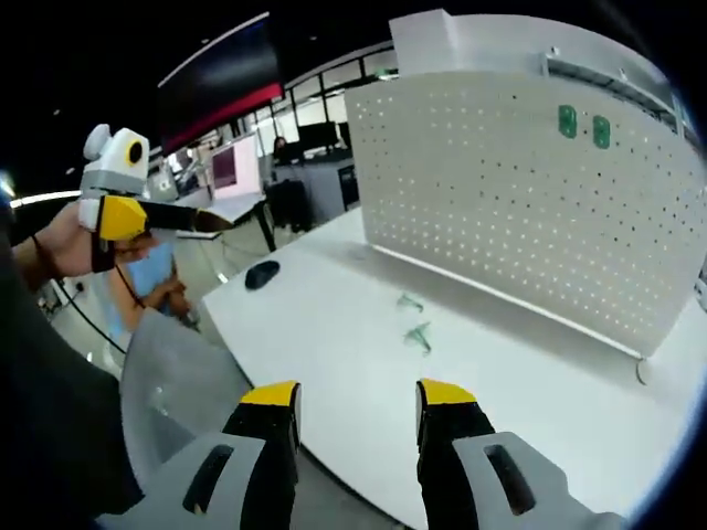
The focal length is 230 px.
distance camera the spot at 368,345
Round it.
34 cm
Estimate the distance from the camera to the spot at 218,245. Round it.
289 cm
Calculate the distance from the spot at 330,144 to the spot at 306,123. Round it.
222 cm
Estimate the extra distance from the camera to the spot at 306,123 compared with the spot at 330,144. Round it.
143 cm
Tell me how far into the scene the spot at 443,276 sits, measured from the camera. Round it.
44 cm
